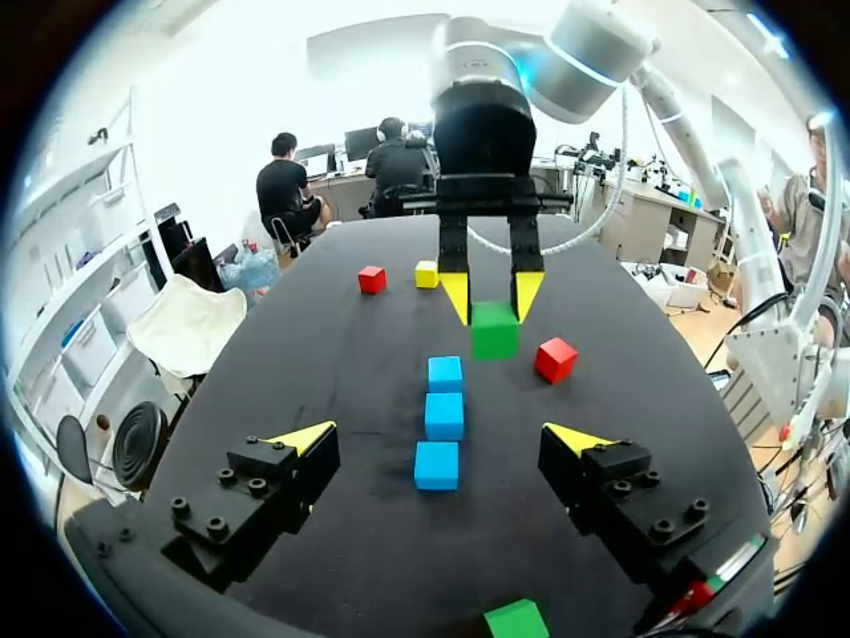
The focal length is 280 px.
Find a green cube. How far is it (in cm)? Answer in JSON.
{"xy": [494, 319], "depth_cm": 18.3}
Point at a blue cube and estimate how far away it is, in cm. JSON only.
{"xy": [438, 459], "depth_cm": 18.3}
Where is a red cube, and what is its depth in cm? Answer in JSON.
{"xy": [555, 358], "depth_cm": 25.1}
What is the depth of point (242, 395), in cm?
26.5
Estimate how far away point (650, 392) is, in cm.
23.7
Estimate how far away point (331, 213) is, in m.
2.398
